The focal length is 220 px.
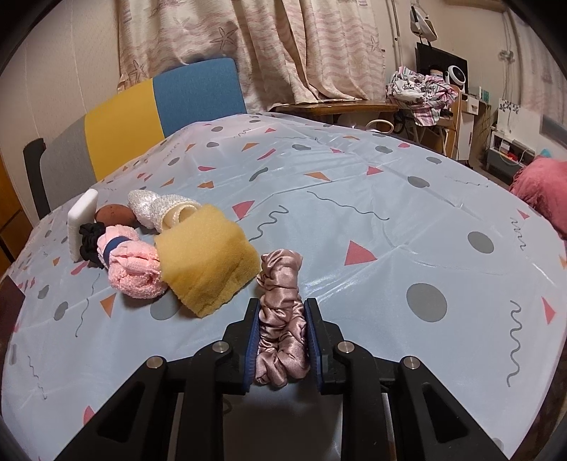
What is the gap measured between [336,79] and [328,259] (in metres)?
1.199

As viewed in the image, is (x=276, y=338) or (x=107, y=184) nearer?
(x=276, y=338)

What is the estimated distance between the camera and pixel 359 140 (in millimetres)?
383

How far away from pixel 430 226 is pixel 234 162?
299mm

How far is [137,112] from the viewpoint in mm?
683

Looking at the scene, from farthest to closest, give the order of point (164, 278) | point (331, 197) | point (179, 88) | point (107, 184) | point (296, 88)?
point (296, 88), point (179, 88), point (107, 184), point (331, 197), point (164, 278)

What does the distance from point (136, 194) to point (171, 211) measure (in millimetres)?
124

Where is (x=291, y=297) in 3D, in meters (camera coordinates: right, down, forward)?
(0.004, 0.031, 0.101)

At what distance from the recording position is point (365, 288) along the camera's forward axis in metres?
0.131

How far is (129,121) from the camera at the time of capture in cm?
68.2

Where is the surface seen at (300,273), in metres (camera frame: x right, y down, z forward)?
(0.012, 0.029, 0.149)

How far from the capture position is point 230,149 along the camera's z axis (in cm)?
39.1

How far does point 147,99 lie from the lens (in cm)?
68.3

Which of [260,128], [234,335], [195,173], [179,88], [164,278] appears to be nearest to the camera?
[234,335]

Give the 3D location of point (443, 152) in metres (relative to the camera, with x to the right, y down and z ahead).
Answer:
(1.322, -0.679, 1.380)

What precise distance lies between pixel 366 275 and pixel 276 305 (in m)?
0.073

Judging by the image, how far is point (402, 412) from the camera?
0.042 m

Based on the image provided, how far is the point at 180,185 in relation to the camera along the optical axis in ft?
1.067

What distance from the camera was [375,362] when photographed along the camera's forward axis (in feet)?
0.195

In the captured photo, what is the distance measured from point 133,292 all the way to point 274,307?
10.9 centimetres

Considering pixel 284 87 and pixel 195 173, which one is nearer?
pixel 195 173

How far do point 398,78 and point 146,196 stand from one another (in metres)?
1.687

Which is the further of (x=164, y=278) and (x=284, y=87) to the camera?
(x=284, y=87)
